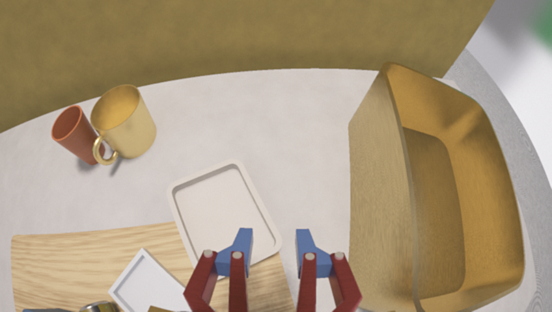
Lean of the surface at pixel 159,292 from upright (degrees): 90
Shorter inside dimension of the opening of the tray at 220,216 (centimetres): 9.8
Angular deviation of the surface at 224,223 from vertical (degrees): 90
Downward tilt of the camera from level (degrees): 60
